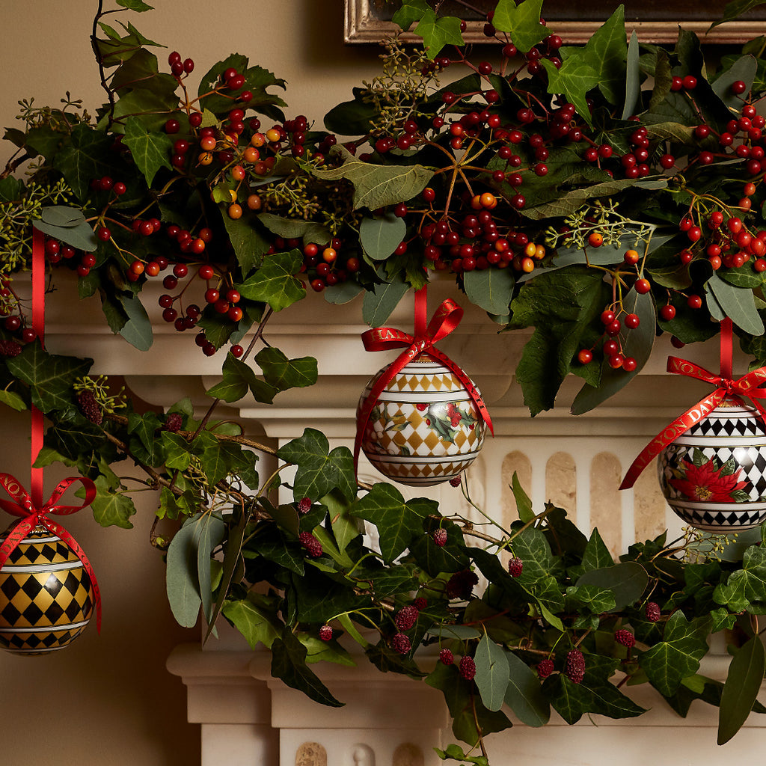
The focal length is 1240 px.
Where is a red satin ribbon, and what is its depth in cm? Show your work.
Position in the image: (40, 333)
Edges: (36, 506), (38, 230)
Size in pixels = √((38 − 36)² + (506 − 230)²) = 276 px
Physical size ≈ 17.7 cm
Distance = focal length × physical size ÷ size in pixels = 1240 × 17.7 ÷ 276 = 79.5 cm
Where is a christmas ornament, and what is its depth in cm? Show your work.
Position in the image: (420, 405)
Edges: (420, 485), (423, 288)
Size in pixels = √((423 − 420)² + (485 − 288)²) = 197 px
Physical size ≈ 12.4 cm
Distance = focal length × physical size ÷ size in pixels = 1240 × 12.4 ÷ 197 = 78.1 cm
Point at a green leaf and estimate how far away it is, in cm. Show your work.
Position in the image: (630, 348)
Edges: (580, 414), (652, 298)
Size in pixels = √((652 − 580)² + (414 − 298)²) = 137 px
Physical size ≈ 8.4 cm
Distance = focal length × physical size ÷ size in pixels = 1240 × 8.4 ÷ 137 = 76.0 cm
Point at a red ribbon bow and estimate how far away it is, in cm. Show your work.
Position in the image: (411, 353)
Edges: (354, 470), (456, 304)
Size in pixels = √((456 − 354)² + (470 − 304)²) = 195 px
Physical size ≈ 12.4 cm
Distance = focal length × physical size ÷ size in pixels = 1240 × 12.4 ÷ 195 = 78.9 cm
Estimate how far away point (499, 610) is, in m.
0.807
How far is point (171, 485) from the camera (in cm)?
78.5
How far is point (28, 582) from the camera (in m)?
0.769
